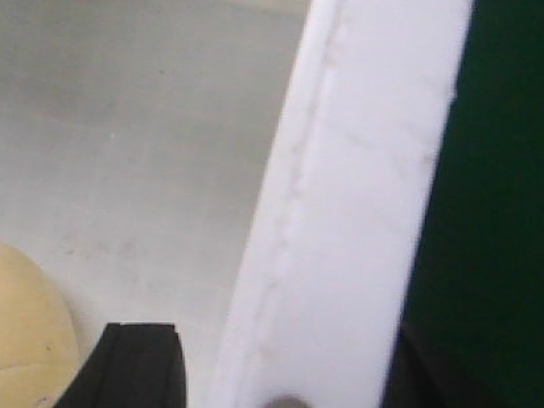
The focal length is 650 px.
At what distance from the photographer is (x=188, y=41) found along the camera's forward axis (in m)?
0.308

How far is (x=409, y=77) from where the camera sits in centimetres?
7.7

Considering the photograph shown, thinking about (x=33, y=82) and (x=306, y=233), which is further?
(x=33, y=82)

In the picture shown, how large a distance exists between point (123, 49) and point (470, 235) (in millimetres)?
198

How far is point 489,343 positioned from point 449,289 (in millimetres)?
32

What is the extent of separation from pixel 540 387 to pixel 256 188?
169 mm

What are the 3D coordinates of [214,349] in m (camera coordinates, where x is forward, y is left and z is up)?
(0.331, 0.029, -0.073)

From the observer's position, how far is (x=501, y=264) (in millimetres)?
335

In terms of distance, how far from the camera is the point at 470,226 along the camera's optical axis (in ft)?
1.121

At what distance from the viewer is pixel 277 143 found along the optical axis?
0.078 metres

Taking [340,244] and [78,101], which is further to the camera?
[78,101]

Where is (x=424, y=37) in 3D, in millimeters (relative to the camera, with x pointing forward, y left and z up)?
(77, -18, 20)

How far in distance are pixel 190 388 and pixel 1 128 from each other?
0.516 ft

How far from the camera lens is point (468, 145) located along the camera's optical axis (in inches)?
13.78

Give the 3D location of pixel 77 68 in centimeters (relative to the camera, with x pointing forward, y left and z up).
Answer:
(31.5, 9.4, 6.6)

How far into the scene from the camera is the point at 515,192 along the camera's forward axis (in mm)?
341

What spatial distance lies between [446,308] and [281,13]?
0.167m

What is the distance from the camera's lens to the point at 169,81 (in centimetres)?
30.8

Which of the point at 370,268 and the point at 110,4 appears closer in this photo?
the point at 370,268

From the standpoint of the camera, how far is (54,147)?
0.309 metres

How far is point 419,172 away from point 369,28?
18mm
